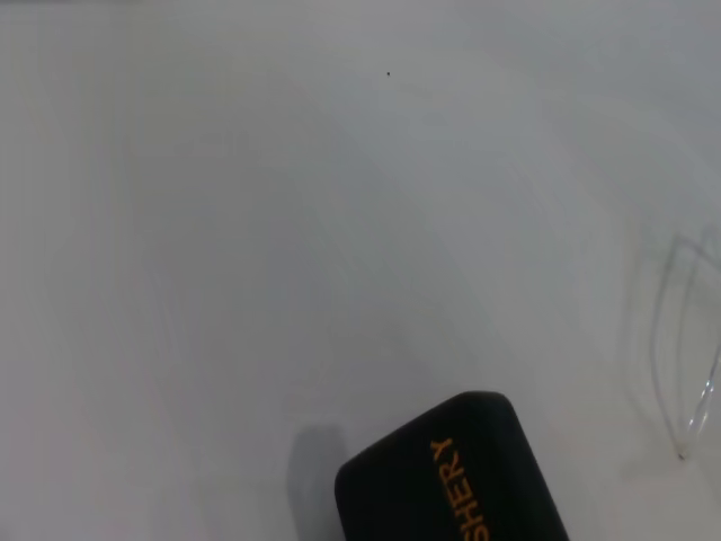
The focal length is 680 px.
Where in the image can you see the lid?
(456, 490)

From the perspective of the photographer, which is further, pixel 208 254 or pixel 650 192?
pixel 650 192

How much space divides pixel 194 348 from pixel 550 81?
28.7cm

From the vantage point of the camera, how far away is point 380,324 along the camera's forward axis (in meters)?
0.290

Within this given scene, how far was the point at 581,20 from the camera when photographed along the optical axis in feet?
1.566

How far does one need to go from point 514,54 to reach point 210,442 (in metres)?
0.312

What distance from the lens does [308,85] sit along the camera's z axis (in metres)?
0.361

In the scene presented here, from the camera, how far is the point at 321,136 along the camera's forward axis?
13.65 inches

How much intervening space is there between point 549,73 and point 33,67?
294 millimetres

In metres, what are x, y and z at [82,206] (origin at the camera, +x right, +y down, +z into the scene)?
(-0.111, -0.028, 0.285)

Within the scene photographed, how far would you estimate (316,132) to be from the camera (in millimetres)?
346

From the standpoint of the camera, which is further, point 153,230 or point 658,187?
point 658,187

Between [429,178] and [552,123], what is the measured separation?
0.344 ft

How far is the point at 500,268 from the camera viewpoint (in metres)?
0.329

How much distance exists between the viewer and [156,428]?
24.6 cm

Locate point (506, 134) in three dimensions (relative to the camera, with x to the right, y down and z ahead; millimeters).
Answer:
(87, -79, 390)

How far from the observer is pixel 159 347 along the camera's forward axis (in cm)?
26.1
